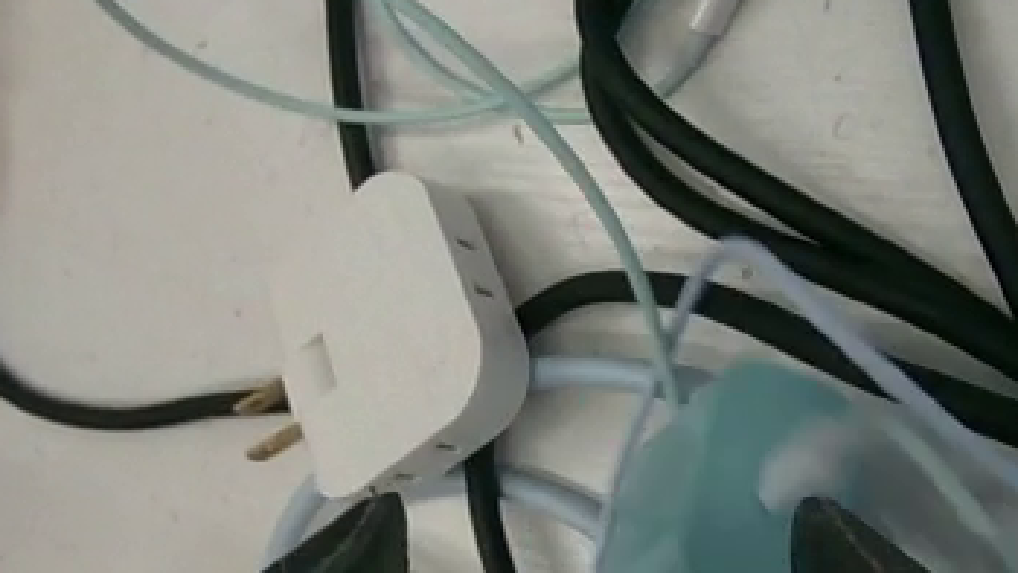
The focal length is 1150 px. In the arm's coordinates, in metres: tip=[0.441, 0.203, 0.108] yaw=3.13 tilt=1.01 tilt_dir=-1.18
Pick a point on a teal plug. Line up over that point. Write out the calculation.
Teal plug: at (696, 551)
Spot straight below the gripper: (775, 495)
Error right in the image: about -0.011 m
Error up in the image: about -0.009 m
Image right, in the arm's axes = (cos(yaw), sin(yaw)) = (cos(3.13), sin(3.13)) = (-1.000, 0.012)
Image up, in the arm's axes = (-sin(yaw), cos(yaw)) = (-0.012, -1.000)
Move = error right * image right + error up * image up = -0.011 * (-1.000, 0.012) + (-0.009) * (-0.012, -1.000) = (0.011, 0.009) m
Target = tip + move = (0.441, 0.203) + (0.011, 0.009) = (0.452, 0.212) m
Distance to move = sqrt(0.011^2 + 0.009^2) = 0.014 m
Lined up before the move (within 0.02 m)? 0.014 < 0.02, so yes
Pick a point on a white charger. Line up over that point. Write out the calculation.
White charger: at (405, 370)
Spot straight below the gripper: (775, 495)
Error right in the image: about -0.080 m
Error up in the image: about 0.023 m
Image right, in the arm's axes = (cos(yaw), sin(yaw)) = (cos(3.13), sin(3.13)) = (-1.000, 0.012)
Image up, in the arm's axes = (-sin(yaw), cos(yaw)) = (-0.012, -1.000)
Move = error right * image right + error up * image up = -0.080 * (-1.000, 0.012) + 0.023 * (-0.012, -1.000) = (0.080, -0.024) m
Target = tip + move = (0.441, 0.203) + (0.080, -0.024) = (0.521, 0.179) m
Distance to move = sqrt(0.080^2 + (-0.024)^2) = 0.084 m
Lined up before the move (within 0.02 m)? 0.084 >= 0.02, so no
